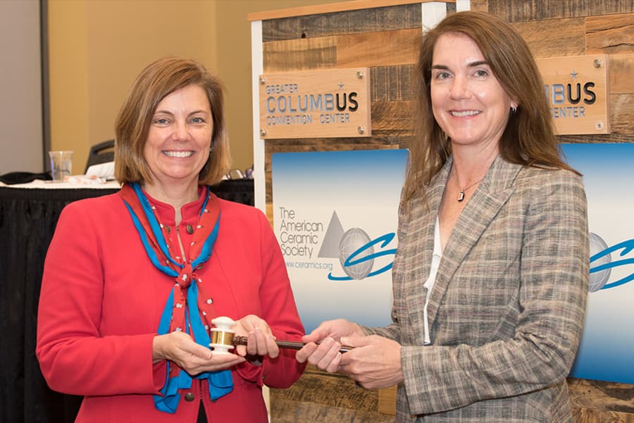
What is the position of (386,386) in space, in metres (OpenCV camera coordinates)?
(0.15, 0.39, 1.76)

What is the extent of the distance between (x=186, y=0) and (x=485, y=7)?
492 centimetres

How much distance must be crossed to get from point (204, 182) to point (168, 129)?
0.75ft

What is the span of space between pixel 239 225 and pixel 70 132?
4.51 meters

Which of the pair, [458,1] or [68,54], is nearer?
[458,1]

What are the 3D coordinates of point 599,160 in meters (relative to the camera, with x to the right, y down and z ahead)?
(0.81, -0.15, 2.29)

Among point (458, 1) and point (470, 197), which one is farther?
point (458, 1)

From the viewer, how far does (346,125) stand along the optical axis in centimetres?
266

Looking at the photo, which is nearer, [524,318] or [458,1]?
[524,318]

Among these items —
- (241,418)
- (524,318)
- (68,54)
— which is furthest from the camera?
(68,54)

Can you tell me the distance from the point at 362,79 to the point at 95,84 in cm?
403

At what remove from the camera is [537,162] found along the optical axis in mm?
1736

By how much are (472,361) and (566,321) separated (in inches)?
8.0

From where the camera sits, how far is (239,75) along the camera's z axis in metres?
6.91

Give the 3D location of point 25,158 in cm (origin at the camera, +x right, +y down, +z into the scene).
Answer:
(-227, -41, 619)

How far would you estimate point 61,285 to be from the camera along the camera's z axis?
6.07ft

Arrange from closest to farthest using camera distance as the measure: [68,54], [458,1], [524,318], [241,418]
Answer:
[524,318] < [241,418] < [458,1] < [68,54]

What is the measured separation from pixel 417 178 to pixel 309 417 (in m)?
1.14

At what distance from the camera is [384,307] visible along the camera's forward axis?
104 inches

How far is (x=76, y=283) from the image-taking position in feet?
6.06

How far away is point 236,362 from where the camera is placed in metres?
1.82

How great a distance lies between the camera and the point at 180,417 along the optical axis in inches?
73.7

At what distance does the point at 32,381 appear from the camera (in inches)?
134
